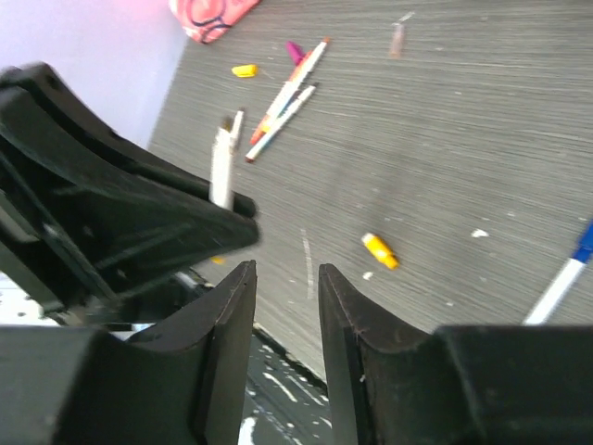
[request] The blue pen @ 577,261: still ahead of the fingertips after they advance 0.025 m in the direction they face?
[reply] Yes.
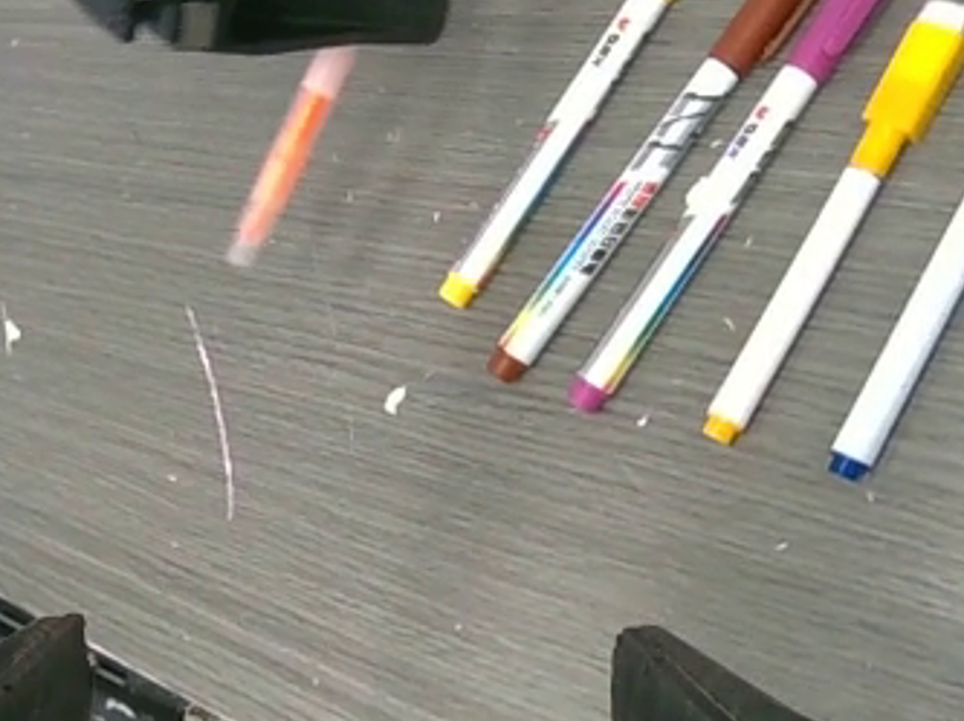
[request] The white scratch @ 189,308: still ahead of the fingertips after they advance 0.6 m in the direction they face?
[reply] No.
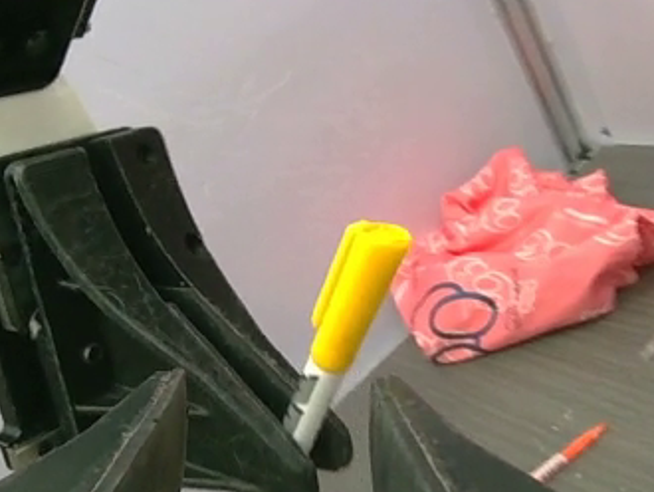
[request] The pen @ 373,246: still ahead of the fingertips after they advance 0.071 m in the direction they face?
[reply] No.
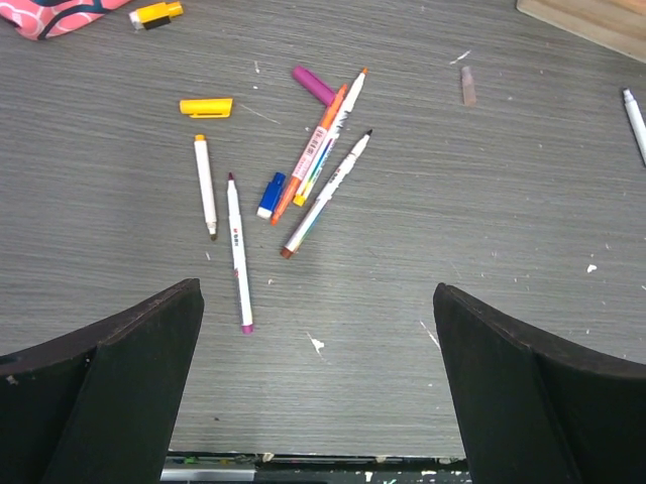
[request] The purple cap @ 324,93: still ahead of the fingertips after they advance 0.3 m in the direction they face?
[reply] No.
